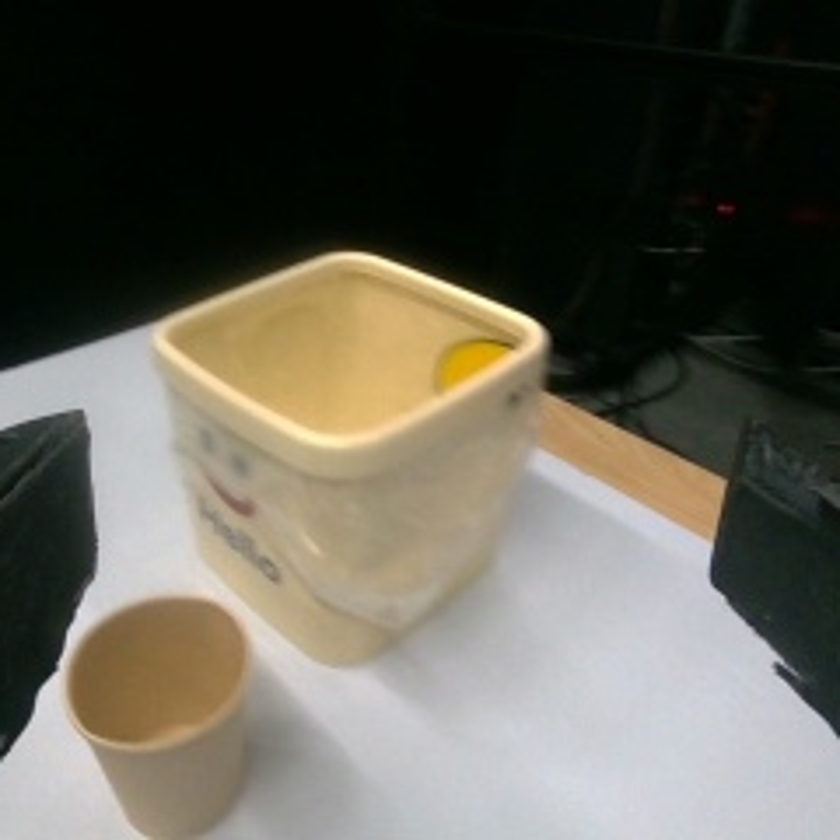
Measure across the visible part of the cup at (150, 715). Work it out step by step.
Physical size ~ 6.7 cm
Endpoints: (71, 715), (239, 715)
Size in the image = 239 - 71 = 168 px
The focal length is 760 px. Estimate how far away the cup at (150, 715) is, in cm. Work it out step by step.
Depth = focal length * physical size / size in the image = 760 * 6.7 / 168 = 30.3 cm
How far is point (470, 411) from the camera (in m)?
0.341
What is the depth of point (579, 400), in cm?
175.6
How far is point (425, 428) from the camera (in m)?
0.322
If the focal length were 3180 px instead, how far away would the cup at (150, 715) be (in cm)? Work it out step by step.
Depth = focal length * physical size / size in the image = 3180 * 6.7 / 168 = 126.8 cm
